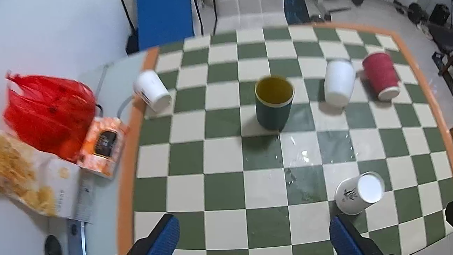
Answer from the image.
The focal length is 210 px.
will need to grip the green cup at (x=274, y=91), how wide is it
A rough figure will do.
Around 0.06m.
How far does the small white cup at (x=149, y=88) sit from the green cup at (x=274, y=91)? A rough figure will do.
Around 0.29m.
